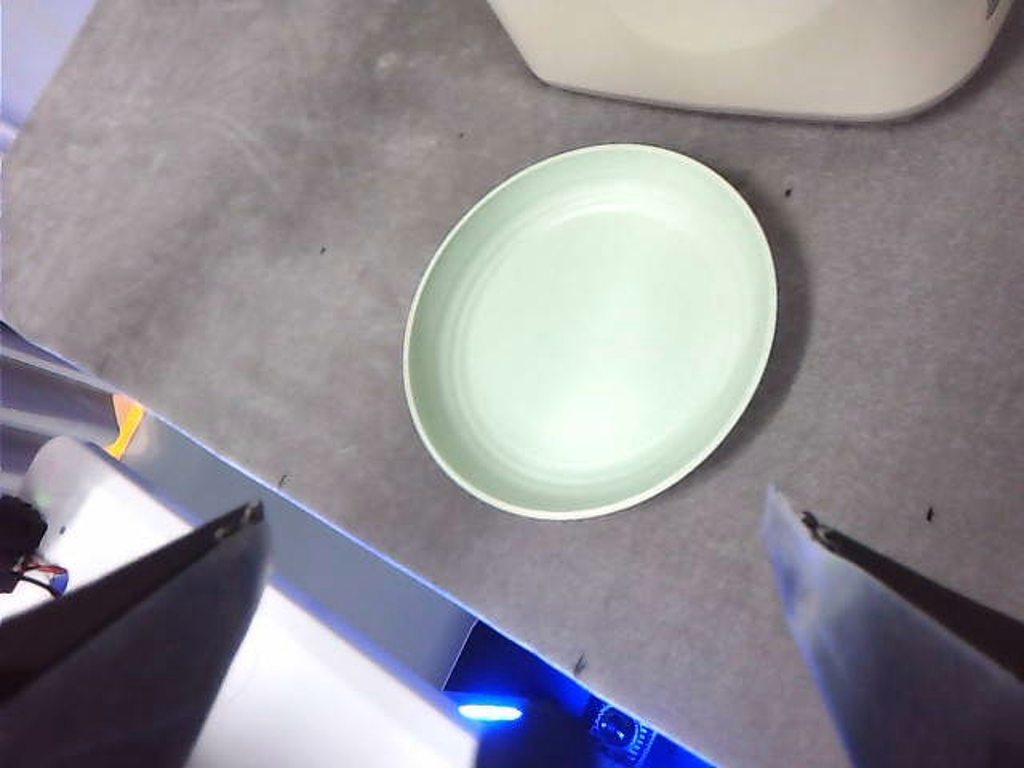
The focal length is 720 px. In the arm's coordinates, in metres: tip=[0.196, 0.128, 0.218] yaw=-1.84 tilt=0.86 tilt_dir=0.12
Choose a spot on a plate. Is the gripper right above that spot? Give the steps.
Plate: pixel (589, 328)
Spot straight below the gripper: (720, 622)
Gap right in the picture: about -0.051 m
Gap up in the picture: about 0.148 m
Picture right, in the arm's axes = (cos(yaw), sin(yaw)) = (cos(-1.84), sin(-1.84)) = (-0.266, -0.964)
Picture up, in the arm's axes = (-sin(yaw), cos(yaw)) = (0.964, -0.266)
Move = gap right * picture right + gap up * picture up = -0.051 * (-0.266, -0.964) + 0.148 * (0.964, -0.266) = (0.156, 0.010) m
Goal = tip + move = (0.196, 0.128) + (0.156, 0.010) = (0.352, 0.138) m
Length of the move = sqrt(0.156^2 + 0.010^2) = 0.156 m
Lined up (within 0.02 m)? 0.156 >= 0.02, so no
